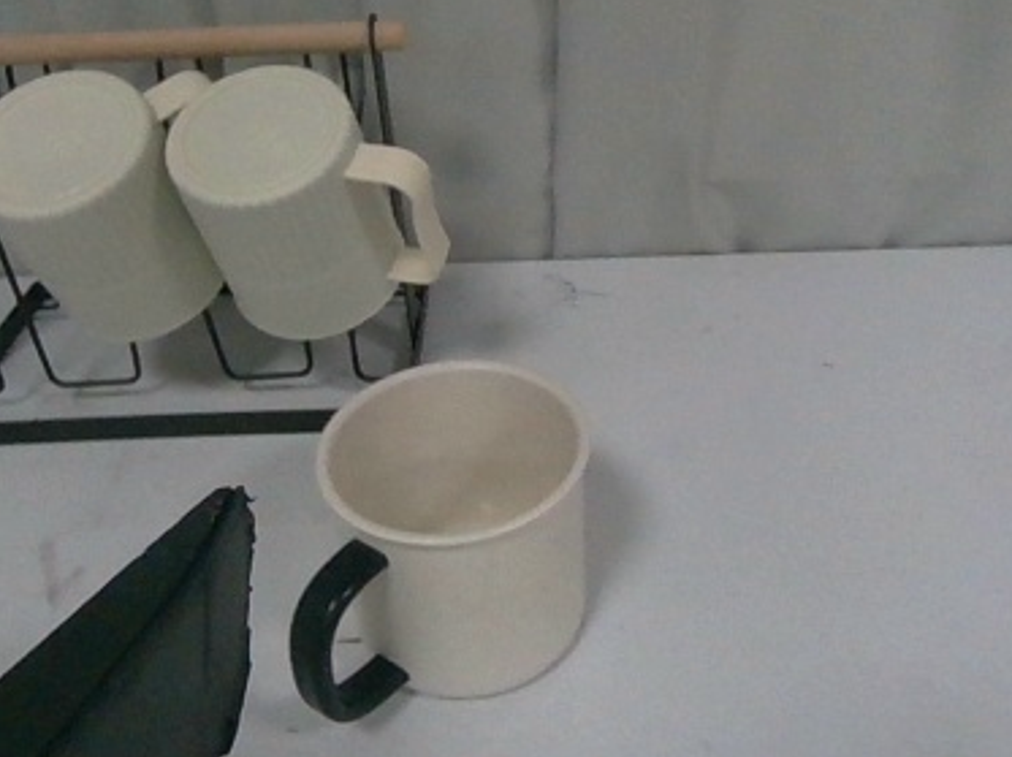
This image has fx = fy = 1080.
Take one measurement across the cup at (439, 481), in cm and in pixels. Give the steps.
Physical size ≈ 11.8 cm
Edge pixels: (436, 695), (442, 364)
Apparent size = √((442 - 436)² + (695 - 364)²) = 331 px
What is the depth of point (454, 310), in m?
0.599
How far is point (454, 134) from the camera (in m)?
0.578
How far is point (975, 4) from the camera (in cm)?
53.9
